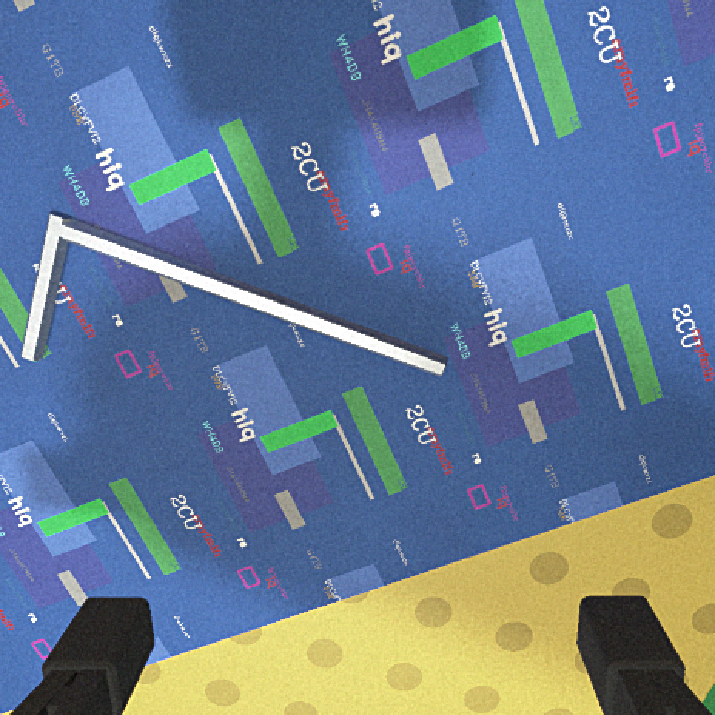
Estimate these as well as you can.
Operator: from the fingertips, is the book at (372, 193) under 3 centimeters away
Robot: no
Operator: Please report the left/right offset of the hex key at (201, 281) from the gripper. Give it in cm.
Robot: left: 2.8 centimeters
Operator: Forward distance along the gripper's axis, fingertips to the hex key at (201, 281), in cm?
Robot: 2.9 centimeters
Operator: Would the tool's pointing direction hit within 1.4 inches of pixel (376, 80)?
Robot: no
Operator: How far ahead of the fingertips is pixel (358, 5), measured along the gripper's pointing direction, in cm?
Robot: 3.1 centimeters
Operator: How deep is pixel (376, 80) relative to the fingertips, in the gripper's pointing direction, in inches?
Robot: 1.2 inches
